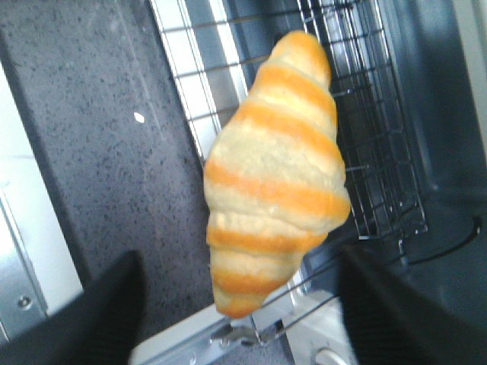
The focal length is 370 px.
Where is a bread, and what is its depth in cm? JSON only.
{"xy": [274, 168], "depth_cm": 17.5}
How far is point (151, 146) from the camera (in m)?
0.261
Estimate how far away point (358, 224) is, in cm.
33.2
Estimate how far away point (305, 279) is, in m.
0.277
